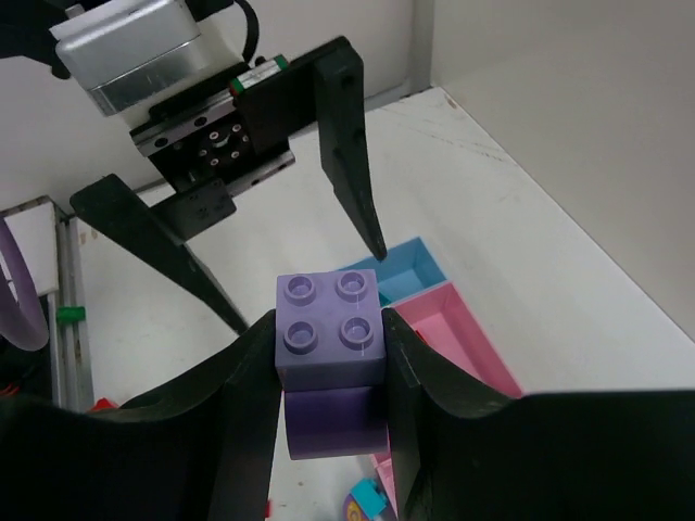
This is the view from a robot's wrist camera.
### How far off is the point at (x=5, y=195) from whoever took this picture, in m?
0.724 m

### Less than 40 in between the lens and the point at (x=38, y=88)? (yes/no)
Yes

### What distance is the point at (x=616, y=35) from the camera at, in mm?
454 mm

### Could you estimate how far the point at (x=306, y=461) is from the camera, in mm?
475 mm

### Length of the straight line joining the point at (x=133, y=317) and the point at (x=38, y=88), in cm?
36.8 cm

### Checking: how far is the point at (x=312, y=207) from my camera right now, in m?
0.681 m

